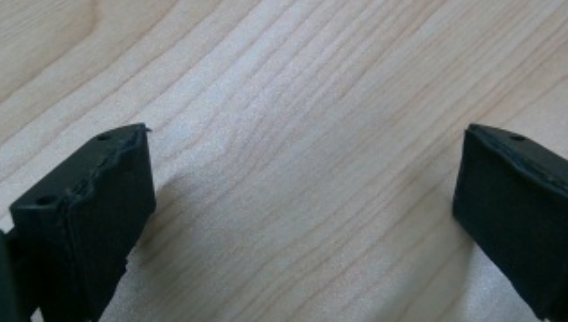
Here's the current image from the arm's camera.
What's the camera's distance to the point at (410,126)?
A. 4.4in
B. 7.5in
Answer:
A.
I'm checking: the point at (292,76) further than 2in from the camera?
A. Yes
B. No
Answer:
A.
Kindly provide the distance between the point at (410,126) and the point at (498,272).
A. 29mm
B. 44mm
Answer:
B.
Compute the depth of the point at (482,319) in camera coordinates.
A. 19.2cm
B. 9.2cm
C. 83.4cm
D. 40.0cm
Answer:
B.
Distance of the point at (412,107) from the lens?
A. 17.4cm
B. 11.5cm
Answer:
B.
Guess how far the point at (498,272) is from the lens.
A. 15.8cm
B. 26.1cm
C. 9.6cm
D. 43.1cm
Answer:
C.
